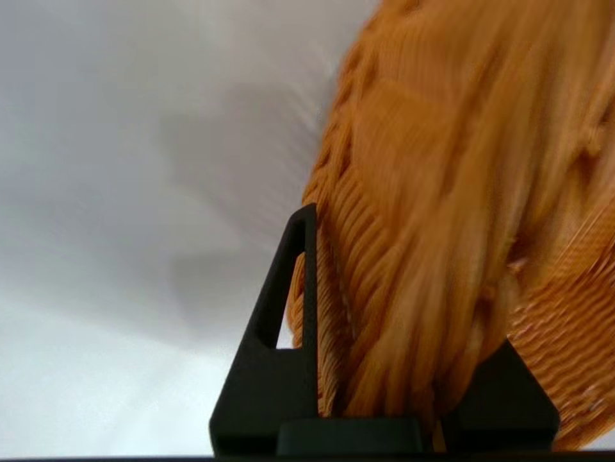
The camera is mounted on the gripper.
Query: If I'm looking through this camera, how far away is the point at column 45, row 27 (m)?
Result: 0.107m.
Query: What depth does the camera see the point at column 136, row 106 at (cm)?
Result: It's roughly 12.7cm from the lens.
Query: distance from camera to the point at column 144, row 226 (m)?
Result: It's 0.154m away.
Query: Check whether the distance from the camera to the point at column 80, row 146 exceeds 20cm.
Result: No
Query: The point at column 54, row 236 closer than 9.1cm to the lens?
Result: No
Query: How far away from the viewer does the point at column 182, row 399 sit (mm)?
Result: Roughly 234mm.
